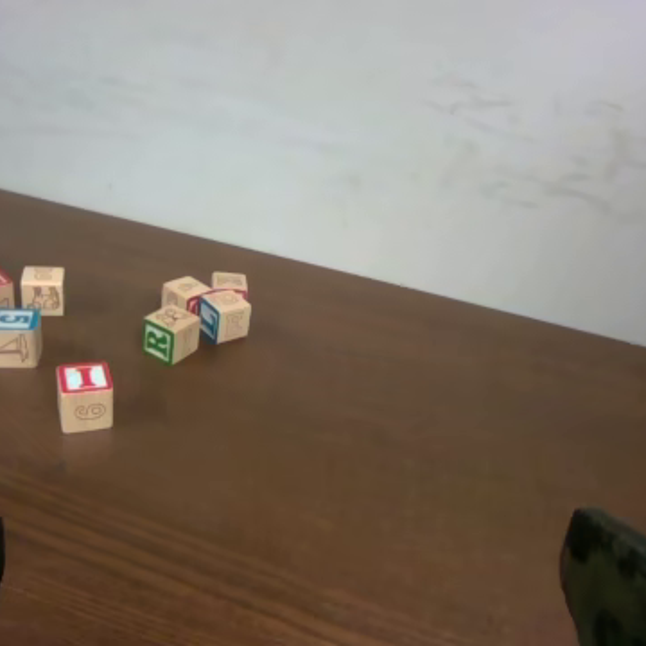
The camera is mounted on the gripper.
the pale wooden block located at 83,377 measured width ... 0.03 metres
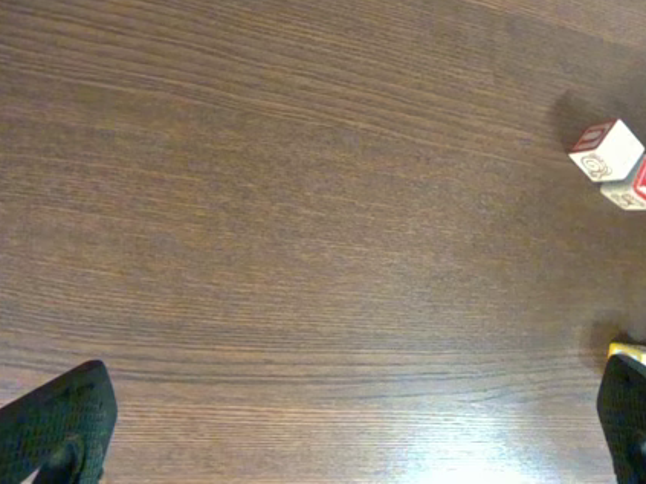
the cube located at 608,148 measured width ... 0.04 metres
